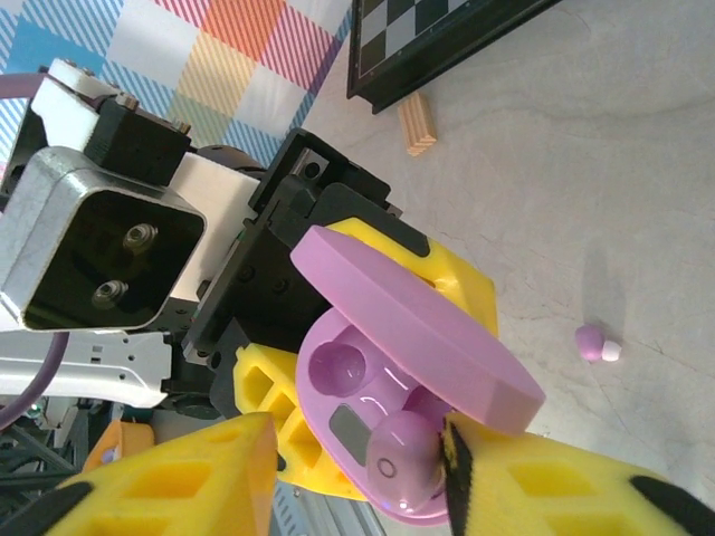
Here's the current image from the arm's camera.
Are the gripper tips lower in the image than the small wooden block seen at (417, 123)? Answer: yes
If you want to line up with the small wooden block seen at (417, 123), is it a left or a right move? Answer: right
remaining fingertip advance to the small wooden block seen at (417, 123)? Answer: approximately 38.4 cm
